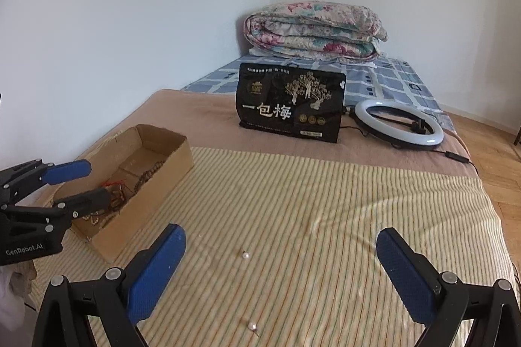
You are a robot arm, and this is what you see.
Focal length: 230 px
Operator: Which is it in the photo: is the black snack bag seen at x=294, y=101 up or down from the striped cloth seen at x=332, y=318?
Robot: up
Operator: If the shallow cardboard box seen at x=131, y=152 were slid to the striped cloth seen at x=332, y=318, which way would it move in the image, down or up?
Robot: down
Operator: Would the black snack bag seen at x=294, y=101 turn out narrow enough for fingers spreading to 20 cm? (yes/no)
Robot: yes
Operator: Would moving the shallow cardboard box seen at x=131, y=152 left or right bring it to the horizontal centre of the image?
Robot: right
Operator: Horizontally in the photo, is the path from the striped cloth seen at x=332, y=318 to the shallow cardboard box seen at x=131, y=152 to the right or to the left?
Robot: left
